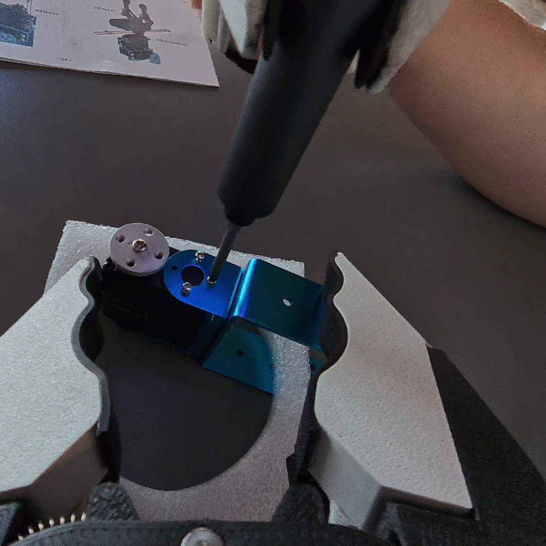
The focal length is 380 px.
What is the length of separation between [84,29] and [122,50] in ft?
0.104

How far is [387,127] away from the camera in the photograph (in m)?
0.326

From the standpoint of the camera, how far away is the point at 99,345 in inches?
4.02

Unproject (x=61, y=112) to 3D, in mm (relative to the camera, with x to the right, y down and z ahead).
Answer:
(-126, -94, 210)

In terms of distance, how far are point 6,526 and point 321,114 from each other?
0.094 metres

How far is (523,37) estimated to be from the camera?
25.1 cm

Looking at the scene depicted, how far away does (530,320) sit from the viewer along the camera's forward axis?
0.261 meters

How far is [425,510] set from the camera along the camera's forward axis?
0.062 metres

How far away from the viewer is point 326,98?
0.269 ft

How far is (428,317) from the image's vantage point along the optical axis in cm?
23.1

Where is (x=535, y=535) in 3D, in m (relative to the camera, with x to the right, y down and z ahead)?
(0.037, 0.039, 0.060)

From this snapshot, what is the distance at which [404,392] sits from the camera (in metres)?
0.082

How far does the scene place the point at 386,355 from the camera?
0.299 ft

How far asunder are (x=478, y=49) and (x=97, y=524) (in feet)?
0.966

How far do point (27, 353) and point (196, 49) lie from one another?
0.284 meters

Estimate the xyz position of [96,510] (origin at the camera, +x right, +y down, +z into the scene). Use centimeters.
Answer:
(-2.7, 3.6, 5.2)
